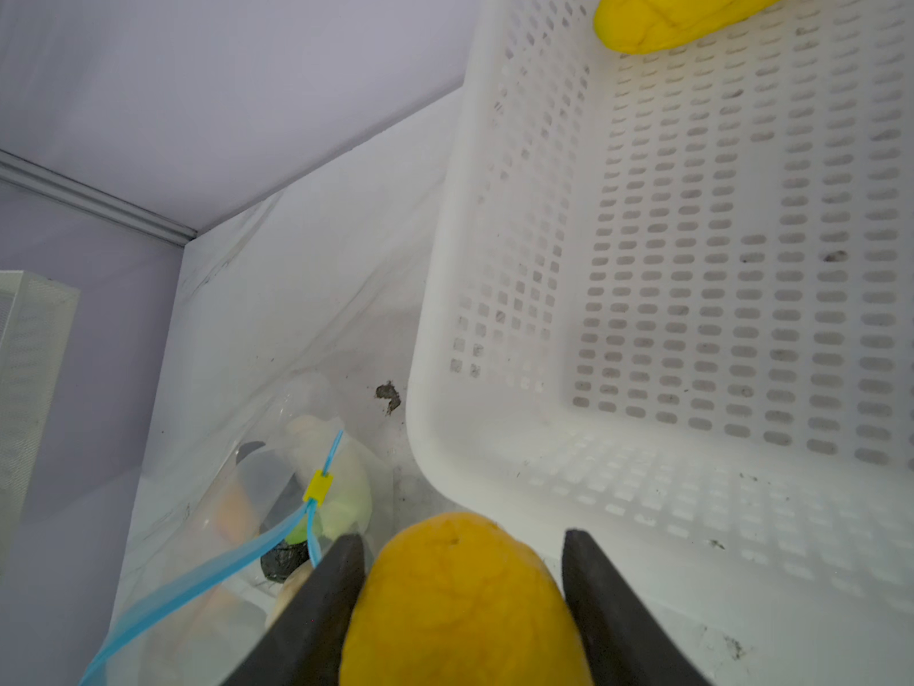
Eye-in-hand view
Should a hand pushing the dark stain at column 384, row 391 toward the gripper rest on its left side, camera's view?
yes
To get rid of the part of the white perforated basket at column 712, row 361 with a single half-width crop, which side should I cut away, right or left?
right
